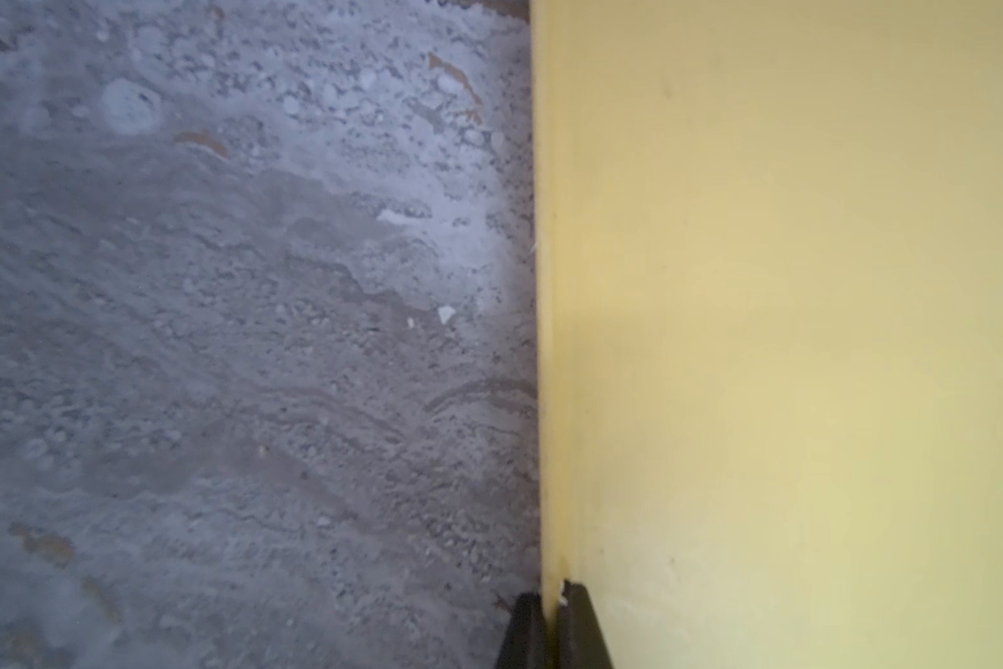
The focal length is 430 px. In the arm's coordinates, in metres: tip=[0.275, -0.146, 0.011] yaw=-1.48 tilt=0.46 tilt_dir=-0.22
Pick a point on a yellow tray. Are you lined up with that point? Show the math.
Yellow tray: at (861, 168)
Spot straight below the gripper: (549, 597)
Gap right in the image ≈ 0.068 m
Gap up in the image ≈ 0.090 m
Image right, in the arm's axes = (cos(yaw), sin(yaw)) = (cos(-1.48), sin(-1.48)) = (0.091, -0.996)
Image up, in the arm's axes = (-sin(yaw), cos(yaw)) = (0.996, 0.091)
Move = gap right × image right + gap up × image up = 0.068 × (0.091, -0.996) + 0.090 × (0.996, 0.091) = (0.096, -0.060) m
Goal = tip + move = (0.275, -0.146) + (0.096, -0.060) = (0.371, -0.206) m
Distance to move = √(0.096² + (-0.060)²) = 0.113 m
Lined up (within 0.02 m)? 0.113 ≥ 0.02, so no
